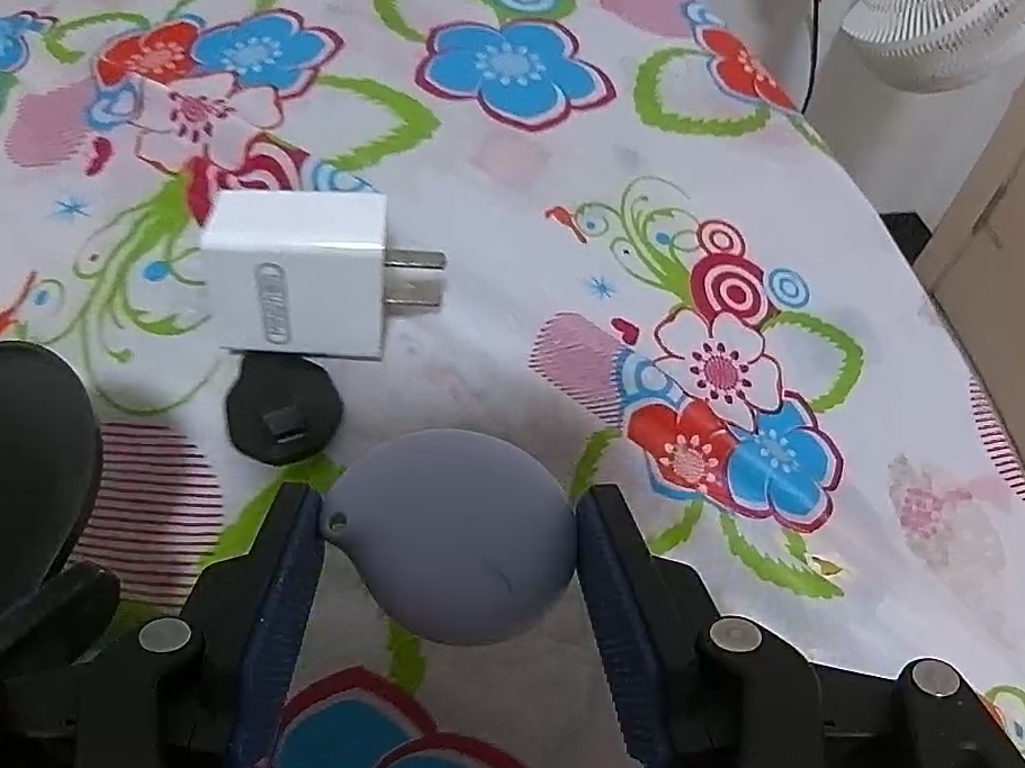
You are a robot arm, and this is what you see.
(1) For an observer opposite the camera and looking at it, does the white charger appear to the right of the grey rubber ball?
(A) no
(B) yes
Solution: (B) yes
(2) If the frame were rotated by two half-turns, where would the grey rubber ball sit relative to the white charger, left or right?
(A) right
(B) left
Solution: (A) right
(3) With a depth crop keeping only points closer than some threshold, which of the grey rubber ball or the white charger could be kept while the other is removed?
(A) the white charger
(B) the grey rubber ball
Solution: (B) the grey rubber ball
(4) If the two were slid sideways, each keeping its distance from the camera, until they overlapped in the picture, which of the white charger or the grey rubber ball would be on top?
(A) the grey rubber ball
(B) the white charger
Solution: (A) the grey rubber ball
(5) If the image is revealed gradually from the bottom up, which of the grey rubber ball or the white charger appears first?
(A) the grey rubber ball
(B) the white charger
Solution: (A) the grey rubber ball
